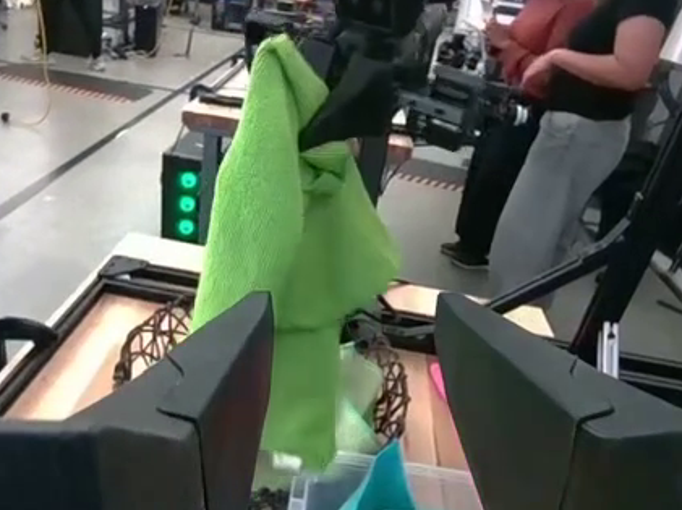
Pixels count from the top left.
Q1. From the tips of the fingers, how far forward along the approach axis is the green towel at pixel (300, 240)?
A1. 229 mm

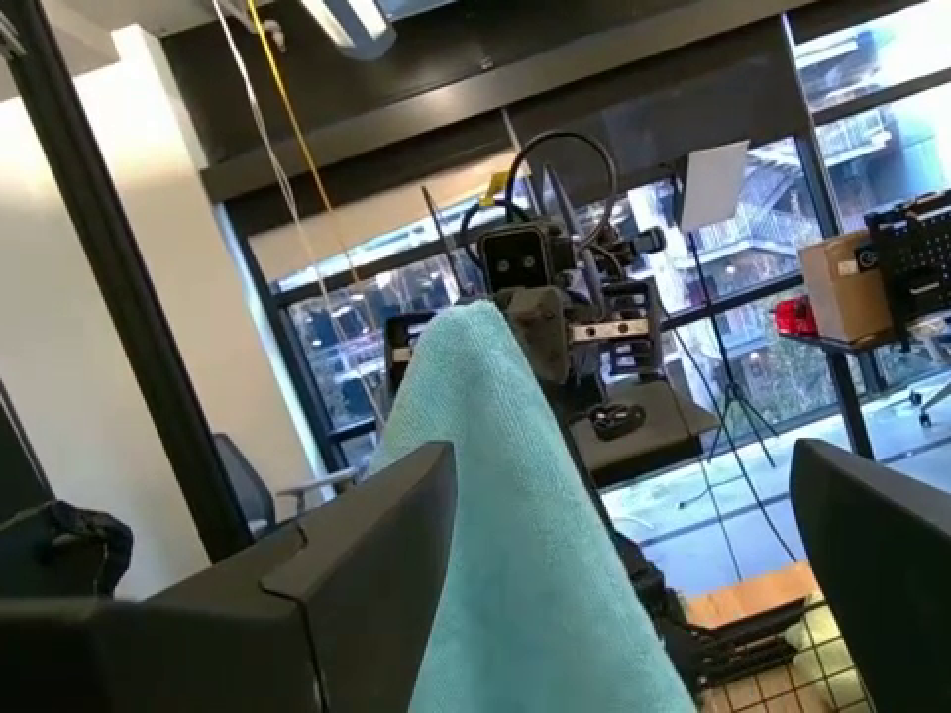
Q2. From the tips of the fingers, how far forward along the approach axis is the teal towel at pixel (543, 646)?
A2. 104 mm

